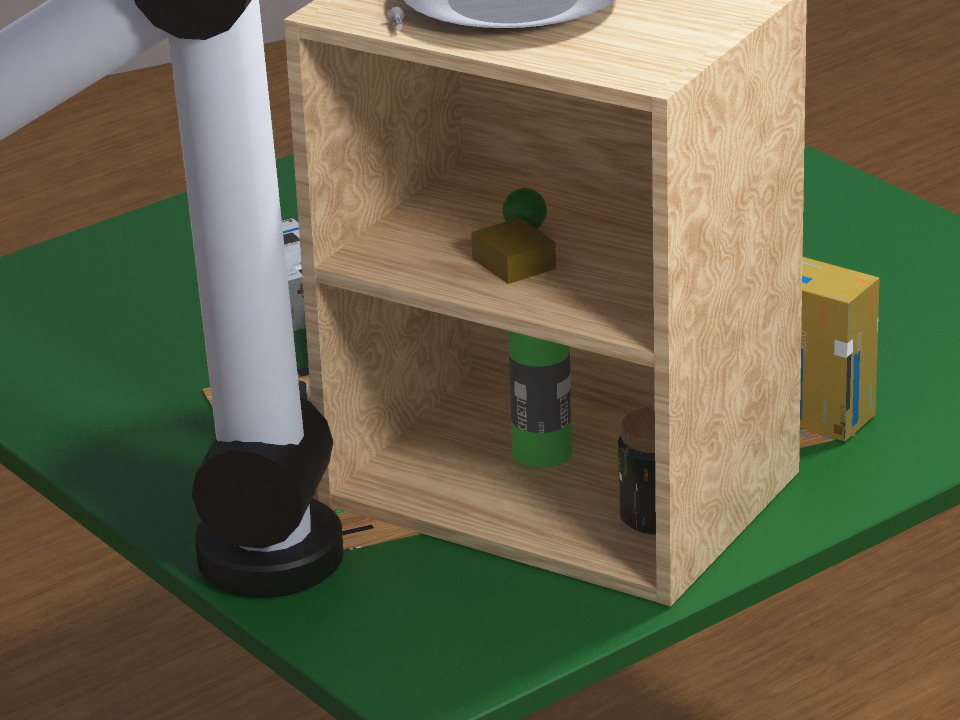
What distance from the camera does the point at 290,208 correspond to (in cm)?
370.2

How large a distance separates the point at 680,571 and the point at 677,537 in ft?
0.134

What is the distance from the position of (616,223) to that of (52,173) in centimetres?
299.1

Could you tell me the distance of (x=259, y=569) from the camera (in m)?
2.958

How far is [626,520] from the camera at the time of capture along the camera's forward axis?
3024 mm

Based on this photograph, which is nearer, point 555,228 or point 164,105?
point 555,228

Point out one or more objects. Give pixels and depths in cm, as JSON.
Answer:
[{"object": "bottle", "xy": [540, 401], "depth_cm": 309.9}, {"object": "block", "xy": [513, 250], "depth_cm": 293.9}]

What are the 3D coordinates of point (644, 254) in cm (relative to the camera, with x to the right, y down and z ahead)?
(15.5, -10.0, 298.4)

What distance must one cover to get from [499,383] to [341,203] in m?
0.367

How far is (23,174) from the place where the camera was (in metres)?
5.880

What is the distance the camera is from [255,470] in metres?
2.916

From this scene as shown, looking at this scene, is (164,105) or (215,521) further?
(164,105)

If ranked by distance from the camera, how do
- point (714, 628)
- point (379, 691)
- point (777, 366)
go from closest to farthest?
point (379, 691)
point (777, 366)
point (714, 628)

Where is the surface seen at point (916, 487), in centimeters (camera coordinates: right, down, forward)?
(42.9, 12.5, 311.1)

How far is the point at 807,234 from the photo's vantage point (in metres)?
3.596

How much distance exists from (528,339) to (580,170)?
18.1cm

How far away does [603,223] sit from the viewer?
119.85 inches

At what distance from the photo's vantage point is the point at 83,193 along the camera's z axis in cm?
580.0
